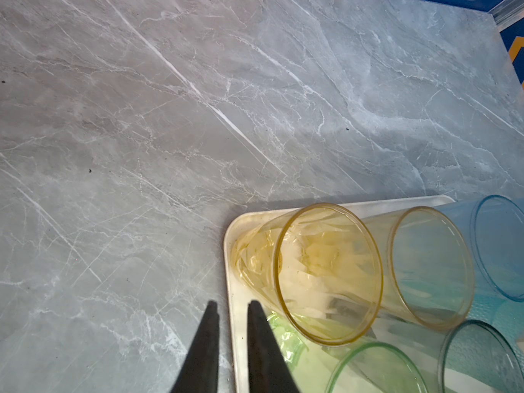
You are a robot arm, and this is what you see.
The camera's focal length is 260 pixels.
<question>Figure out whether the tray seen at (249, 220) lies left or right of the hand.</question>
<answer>Right</answer>
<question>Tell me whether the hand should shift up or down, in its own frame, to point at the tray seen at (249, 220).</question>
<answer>Down</answer>
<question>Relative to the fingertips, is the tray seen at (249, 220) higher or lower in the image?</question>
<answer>Higher</answer>
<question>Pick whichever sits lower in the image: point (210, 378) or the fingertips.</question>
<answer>Point (210, 378)</answer>
